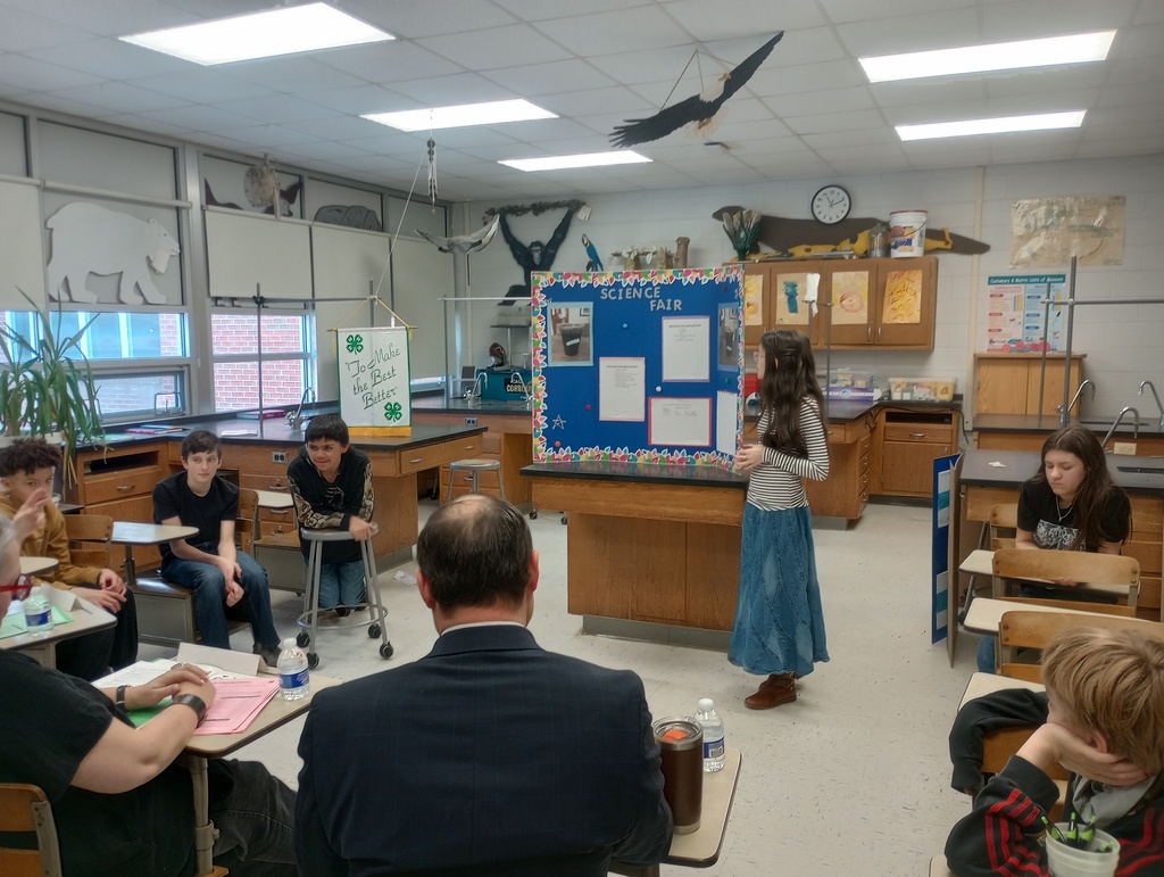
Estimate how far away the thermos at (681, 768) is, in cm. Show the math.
Edges: (676, 717), (694, 831)
Physical span across the line of sight ≈ 20.3 cm
Apparent span = √((694 − 676)² + (831 − 717)²) = 115 px
Focal length ≈ 940 px
Distance from the camera = focal length × physical span / apparent span = 940 × 20.3 / 115 = 165.9 cm
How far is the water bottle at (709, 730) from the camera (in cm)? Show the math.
Edges: (704, 697), (718, 771)
Physical span across the line of sight ≈ 15.0 cm
Apparent span = √((718 − 704)² + (771 − 697)²) = 75 px
Distance from the camera = focal length × physical span / apparent span = 940 × 15.0 / 75 = 188.0 cm
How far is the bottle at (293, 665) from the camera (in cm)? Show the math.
Edges: (288, 638), (295, 700)
Physical span across the line of sight ≈ 13.5 cm
Apparent span = √((295 − 288)² + (700 − 638)²) = 62 px
Distance from the camera = focal length × physical span / apparent span = 940 × 13.5 / 62 = 204.7 cm
